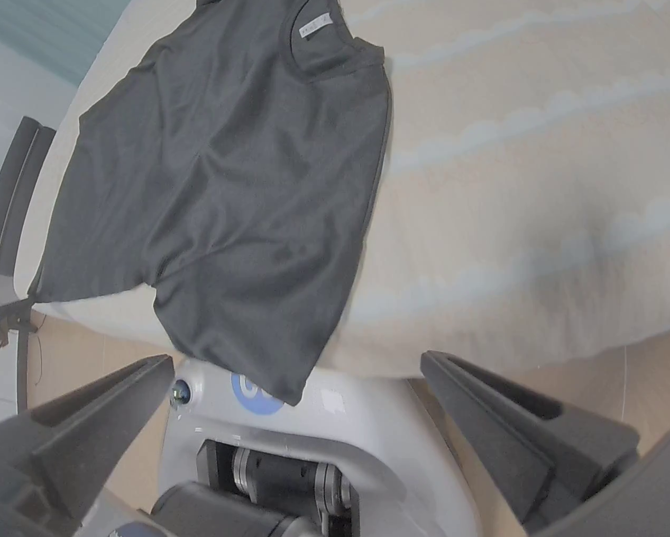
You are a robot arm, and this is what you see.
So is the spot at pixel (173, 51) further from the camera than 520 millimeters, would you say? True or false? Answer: False
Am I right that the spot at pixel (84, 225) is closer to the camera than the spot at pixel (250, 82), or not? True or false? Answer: False
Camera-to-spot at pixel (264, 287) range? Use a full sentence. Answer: Along the camera's viewing axis, the spot at pixel (264, 287) is 167 millimeters out.
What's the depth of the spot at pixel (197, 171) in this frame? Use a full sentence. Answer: The spot at pixel (197, 171) appears at a camera distance of 210 millimeters.
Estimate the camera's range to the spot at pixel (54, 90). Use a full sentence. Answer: From the viewpoint of this photo, the spot at pixel (54, 90) is 1216 millimeters away.
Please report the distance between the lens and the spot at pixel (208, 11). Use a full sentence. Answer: The depth of the spot at pixel (208, 11) is 268 millimeters.
